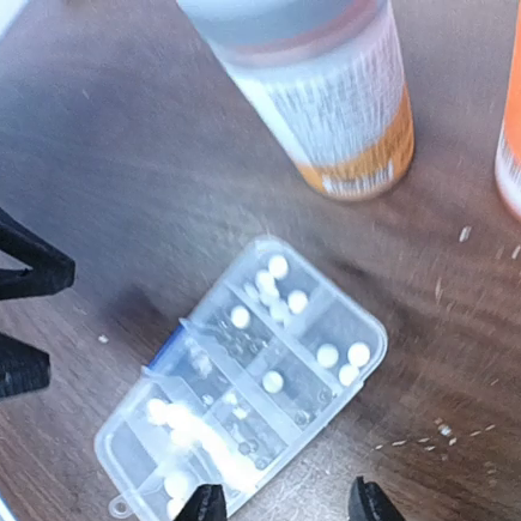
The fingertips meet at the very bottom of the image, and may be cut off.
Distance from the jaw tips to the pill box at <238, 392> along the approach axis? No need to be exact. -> Moving straight along its axis, the tool tip reaches the level of the pill box at <238, 392> after 0.07 m.
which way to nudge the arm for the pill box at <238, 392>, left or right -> The pill box at <238, 392> lies to the gripper's left.
